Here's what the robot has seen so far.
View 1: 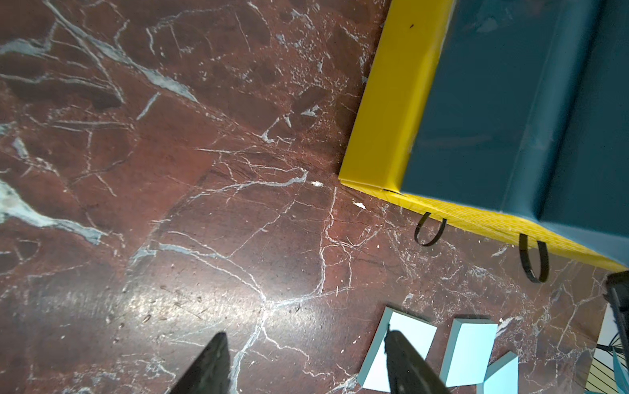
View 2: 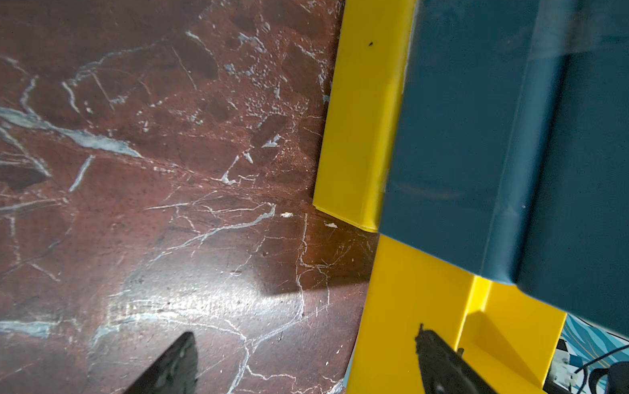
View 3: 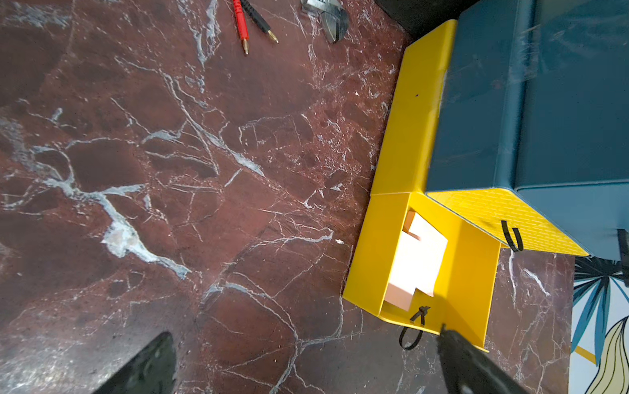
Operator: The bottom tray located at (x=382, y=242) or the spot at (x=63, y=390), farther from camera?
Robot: bottom tray located at (x=382, y=242)
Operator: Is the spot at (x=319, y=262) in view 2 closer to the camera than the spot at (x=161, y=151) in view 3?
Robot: nope
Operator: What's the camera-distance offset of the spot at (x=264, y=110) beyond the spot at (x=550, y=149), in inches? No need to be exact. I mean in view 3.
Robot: 3
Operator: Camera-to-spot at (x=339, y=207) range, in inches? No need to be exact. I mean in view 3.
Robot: 12
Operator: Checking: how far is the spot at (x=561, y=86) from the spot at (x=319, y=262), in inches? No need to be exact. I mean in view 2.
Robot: 8
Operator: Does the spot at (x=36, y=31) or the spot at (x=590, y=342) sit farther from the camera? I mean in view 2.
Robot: spot at (x=590, y=342)
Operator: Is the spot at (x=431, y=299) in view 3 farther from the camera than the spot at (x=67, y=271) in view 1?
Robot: yep
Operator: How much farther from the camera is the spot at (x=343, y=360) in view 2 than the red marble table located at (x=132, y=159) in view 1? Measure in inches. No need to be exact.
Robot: 5
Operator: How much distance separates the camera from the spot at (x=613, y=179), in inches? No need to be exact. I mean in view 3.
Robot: 6
